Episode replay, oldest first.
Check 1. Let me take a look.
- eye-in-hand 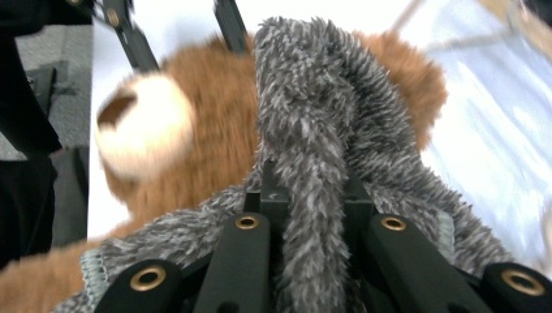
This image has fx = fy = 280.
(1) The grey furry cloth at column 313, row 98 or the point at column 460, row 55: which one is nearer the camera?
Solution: grey furry cloth at column 313, row 98
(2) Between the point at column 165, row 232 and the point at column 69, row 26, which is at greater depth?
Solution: point at column 69, row 26
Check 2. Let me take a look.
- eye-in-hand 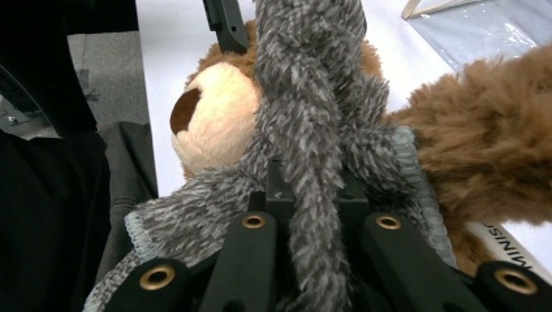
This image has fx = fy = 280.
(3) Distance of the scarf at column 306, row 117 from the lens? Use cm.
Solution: 8.4
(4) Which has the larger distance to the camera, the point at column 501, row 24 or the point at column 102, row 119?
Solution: point at column 102, row 119
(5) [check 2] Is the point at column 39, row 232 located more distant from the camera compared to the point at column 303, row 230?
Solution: Yes.
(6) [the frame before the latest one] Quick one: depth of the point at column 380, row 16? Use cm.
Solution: 37.2
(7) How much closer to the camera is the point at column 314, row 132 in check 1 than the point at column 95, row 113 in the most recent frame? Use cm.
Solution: 110.5
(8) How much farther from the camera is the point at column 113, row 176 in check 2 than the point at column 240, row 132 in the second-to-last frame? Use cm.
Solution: 17.8
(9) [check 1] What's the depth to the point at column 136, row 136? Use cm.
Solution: 13.4
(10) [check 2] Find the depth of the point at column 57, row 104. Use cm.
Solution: 43.6
